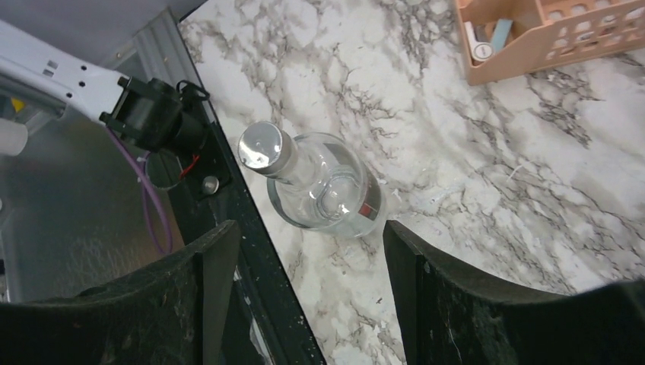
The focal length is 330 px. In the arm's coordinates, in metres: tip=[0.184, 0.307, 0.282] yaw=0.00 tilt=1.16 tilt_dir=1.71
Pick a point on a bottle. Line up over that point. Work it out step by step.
Bottle: pixel (325, 195)
Going straight down, the gripper lands at: (389, 257)
Error right in the image ≈ -0.030 m
Error up in the image ≈ 0.042 m
Image right, in the arm's axes = (cos(yaw), sin(yaw)) = (cos(0.00), sin(0.00)) = (1.000, 0.000)
Image up, in the arm's axes = (-sin(yaw), cos(yaw)) = (0.000, 1.000)
Move = error right × image right + error up × image up = -0.030 × (1.000, 0.000) + 0.042 × (0.000, 1.000) = (-0.030, 0.042) m
New position = tip + move = (0.184, 0.307) + (-0.030, 0.042) = (0.154, 0.349) m
Length of the move = √((-0.030)² + 0.042²) = 0.052 m
Lined up before moving (within 0.02 m)? 0.052 ≥ 0.02, so no
